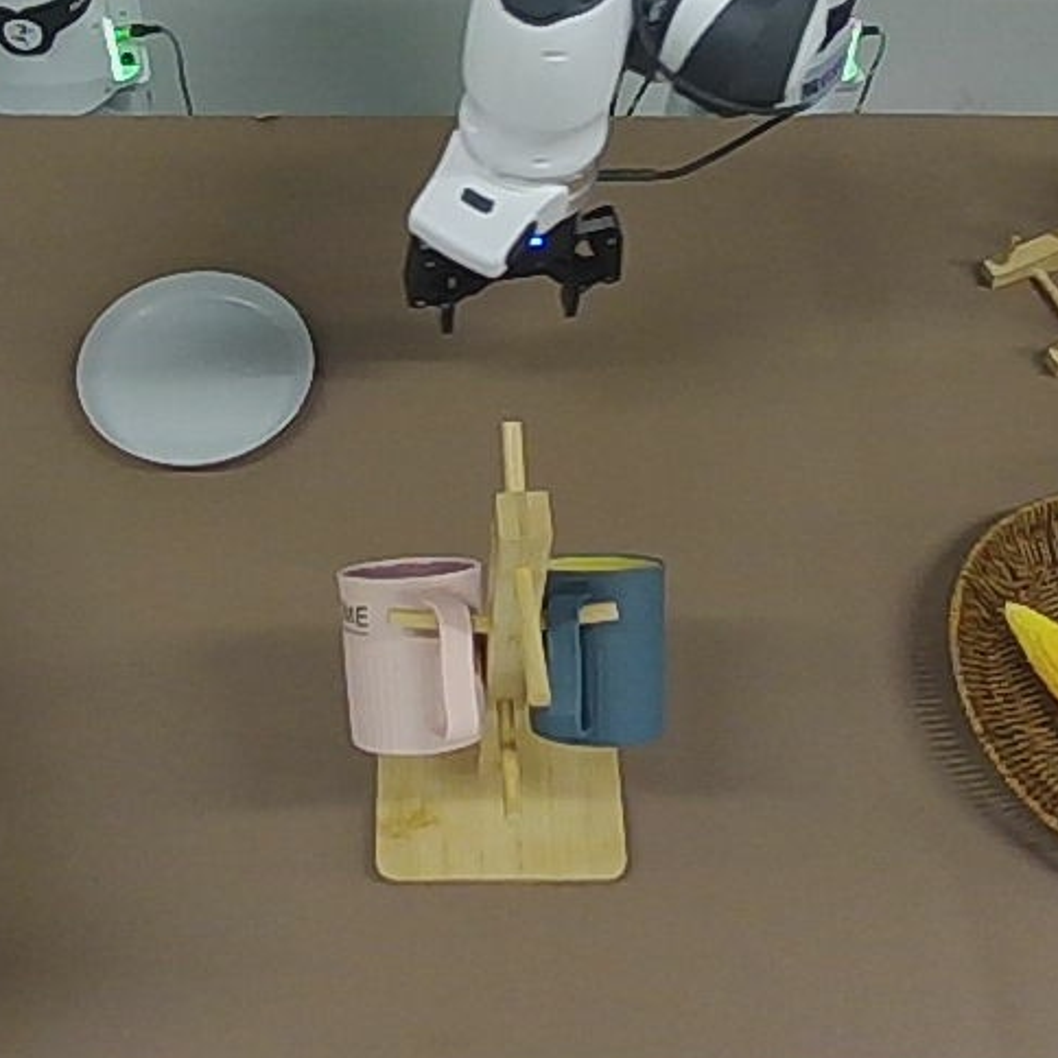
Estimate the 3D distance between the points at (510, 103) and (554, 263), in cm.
20.1
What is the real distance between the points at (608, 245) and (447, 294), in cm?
11.7
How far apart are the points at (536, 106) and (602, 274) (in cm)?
23.6
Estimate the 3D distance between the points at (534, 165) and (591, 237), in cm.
15.2
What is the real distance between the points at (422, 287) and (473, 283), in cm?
3.5
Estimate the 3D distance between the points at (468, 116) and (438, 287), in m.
0.183
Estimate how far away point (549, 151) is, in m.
0.774
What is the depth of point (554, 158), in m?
0.778
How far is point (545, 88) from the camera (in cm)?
72.4
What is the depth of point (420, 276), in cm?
91.2
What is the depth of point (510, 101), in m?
0.738
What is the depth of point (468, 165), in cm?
80.6
